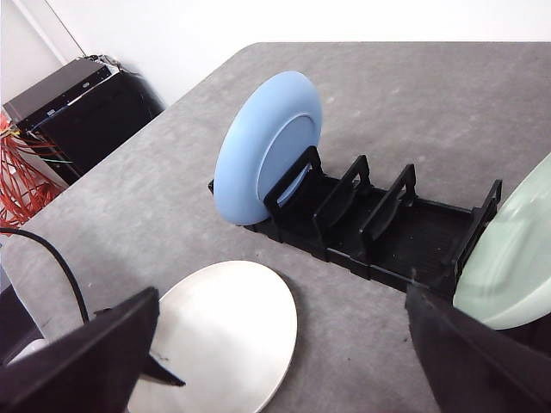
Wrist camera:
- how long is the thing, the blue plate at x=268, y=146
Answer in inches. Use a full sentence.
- Measured end to end, the blue plate at x=268, y=146 is approximately 7.3 inches.
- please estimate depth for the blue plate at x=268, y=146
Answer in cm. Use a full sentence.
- From where the picture was taken, the blue plate at x=268, y=146 is about 42.0 centimetres away.
